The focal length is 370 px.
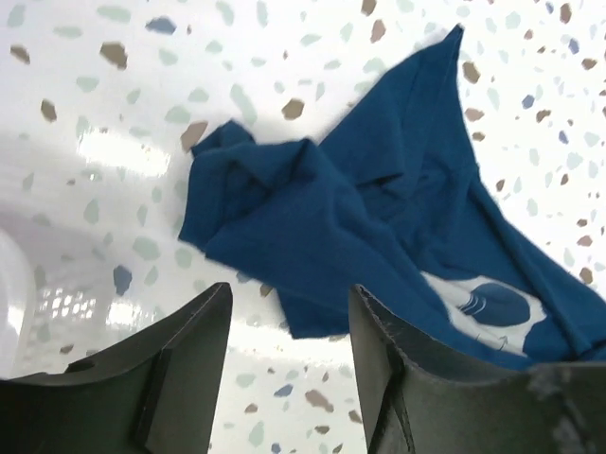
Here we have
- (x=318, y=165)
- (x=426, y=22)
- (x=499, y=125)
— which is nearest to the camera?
(x=318, y=165)

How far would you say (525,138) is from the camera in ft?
1.170

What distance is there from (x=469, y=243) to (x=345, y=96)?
6.85 inches

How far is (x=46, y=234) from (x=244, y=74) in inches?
7.07

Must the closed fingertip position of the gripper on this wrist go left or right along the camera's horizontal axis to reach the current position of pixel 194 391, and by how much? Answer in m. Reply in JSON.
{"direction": "left", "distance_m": 0.021}

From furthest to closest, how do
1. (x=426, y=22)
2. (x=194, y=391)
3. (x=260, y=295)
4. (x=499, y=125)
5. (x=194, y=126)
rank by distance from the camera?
1. (x=499, y=125)
2. (x=426, y=22)
3. (x=260, y=295)
4. (x=194, y=126)
5. (x=194, y=391)

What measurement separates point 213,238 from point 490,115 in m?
0.276

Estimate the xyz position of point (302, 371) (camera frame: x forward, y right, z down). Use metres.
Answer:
(0.306, -0.005, 0.118)

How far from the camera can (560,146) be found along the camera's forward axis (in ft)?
1.212

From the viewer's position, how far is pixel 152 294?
269mm

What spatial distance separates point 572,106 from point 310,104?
279 millimetres

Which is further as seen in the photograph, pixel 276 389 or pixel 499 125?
pixel 499 125

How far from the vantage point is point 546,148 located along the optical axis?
36.5cm

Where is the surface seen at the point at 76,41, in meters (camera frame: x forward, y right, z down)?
(0.246, -0.157, -0.127)

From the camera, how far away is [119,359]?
0.246ft

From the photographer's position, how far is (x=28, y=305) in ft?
0.808

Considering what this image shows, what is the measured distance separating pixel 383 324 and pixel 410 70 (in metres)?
0.273

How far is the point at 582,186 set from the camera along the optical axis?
382mm

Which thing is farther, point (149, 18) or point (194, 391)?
point (149, 18)

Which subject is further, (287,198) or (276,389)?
(276,389)

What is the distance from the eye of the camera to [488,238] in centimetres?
34.5

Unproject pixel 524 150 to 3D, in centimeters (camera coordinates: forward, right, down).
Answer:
(35.7, 21.0, -7.7)

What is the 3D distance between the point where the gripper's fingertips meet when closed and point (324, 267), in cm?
10.4

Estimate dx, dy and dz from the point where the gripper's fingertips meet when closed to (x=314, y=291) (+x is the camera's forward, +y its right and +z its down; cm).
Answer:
(10.7, 1.2, 1.8)

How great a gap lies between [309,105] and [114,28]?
5.76 inches

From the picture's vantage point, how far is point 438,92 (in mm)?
305

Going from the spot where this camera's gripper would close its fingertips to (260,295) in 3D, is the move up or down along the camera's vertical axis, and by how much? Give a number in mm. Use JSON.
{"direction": "down", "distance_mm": 27}
